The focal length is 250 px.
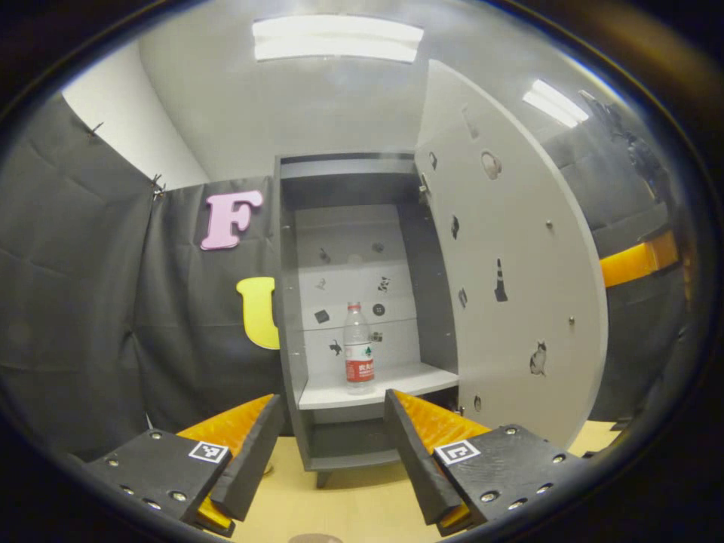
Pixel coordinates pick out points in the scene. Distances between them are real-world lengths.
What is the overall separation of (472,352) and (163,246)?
1.202 metres

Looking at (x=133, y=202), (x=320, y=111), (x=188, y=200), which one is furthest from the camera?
(x=320, y=111)

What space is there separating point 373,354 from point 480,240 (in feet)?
1.784

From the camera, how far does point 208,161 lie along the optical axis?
2061mm

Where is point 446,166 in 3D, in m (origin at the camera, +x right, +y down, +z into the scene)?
(0.188, -0.256, 0.457)

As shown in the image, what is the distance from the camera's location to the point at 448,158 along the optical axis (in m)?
0.437

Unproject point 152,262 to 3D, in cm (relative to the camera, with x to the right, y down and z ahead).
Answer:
(-88.5, -4.5, 74.4)

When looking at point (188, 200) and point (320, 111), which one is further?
point (320, 111)

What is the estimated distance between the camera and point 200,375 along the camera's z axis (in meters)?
0.692

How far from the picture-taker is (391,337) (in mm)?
769

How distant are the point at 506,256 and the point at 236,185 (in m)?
1.203

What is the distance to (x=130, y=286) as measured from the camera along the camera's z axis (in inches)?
25.12

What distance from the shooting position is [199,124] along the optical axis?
4.870 feet

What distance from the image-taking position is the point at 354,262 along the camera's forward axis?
2.654 feet

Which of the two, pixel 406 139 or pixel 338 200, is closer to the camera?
pixel 338 200

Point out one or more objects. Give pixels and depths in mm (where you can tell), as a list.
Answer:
- tall grey cabinet [366, 316]
- light wooden table [342, 504]
- clear plastic bottle [358, 348]
- wide grey cabinet door [516, 279]: 304 mm
- white shelf [380, 384]: 551 mm

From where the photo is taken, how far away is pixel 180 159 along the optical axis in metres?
1.564

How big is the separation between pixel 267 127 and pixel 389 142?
4.114 ft
